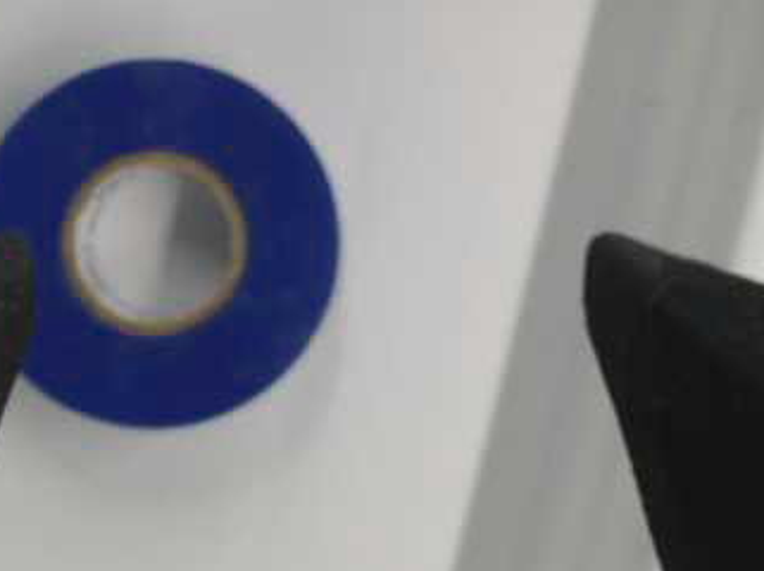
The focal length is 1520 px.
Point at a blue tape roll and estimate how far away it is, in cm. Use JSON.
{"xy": [196, 113], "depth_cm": 30.1}
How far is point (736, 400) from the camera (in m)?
0.121
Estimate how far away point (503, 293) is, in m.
0.320
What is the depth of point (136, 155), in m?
0.302
